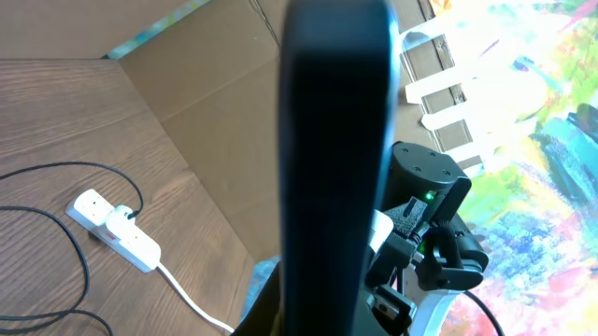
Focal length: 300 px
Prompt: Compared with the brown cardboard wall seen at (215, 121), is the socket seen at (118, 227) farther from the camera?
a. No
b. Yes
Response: a

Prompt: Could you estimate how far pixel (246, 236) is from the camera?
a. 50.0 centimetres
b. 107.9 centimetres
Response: b

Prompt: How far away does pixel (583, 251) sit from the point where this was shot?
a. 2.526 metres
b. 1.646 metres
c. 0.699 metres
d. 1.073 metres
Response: d

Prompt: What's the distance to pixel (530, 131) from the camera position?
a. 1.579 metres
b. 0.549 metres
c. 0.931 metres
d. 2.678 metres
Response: c

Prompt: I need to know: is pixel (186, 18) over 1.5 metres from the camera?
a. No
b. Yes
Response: a

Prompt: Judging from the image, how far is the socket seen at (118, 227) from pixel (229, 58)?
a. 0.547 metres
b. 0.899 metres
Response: a

